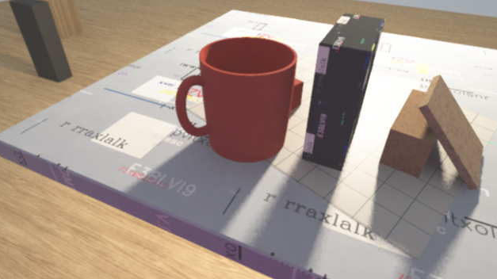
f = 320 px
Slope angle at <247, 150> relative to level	86 deg
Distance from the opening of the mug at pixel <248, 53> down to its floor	9.6cm
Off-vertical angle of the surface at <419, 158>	0 deg
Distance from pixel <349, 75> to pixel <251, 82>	8.1cm
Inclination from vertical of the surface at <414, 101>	90 deg
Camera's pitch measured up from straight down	52 deg
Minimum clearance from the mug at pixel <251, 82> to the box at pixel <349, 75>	2.1cm
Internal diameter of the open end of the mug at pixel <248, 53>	8.8cm
